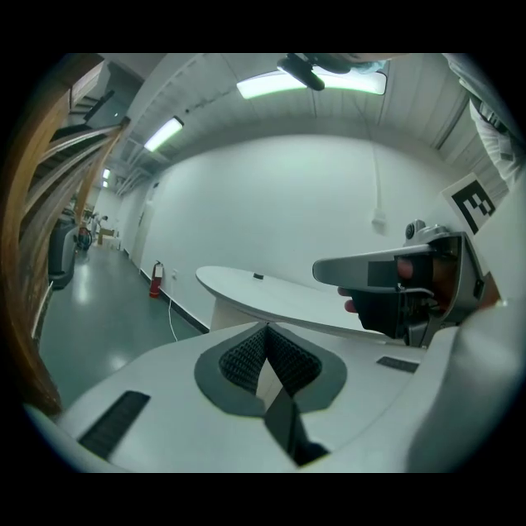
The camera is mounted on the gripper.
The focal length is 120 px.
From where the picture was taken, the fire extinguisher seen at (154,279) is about 121 centimetres away.
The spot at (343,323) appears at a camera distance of 24 centimetres.
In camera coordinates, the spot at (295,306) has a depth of 29 centimetres.
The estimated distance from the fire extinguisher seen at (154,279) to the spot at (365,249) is 203 centimetres.
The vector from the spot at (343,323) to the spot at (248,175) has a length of 129 centimetres.
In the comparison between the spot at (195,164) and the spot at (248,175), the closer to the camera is the spot at (248,175).
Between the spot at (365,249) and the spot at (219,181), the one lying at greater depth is the spot at (219,181).
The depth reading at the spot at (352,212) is 70 centimetres.
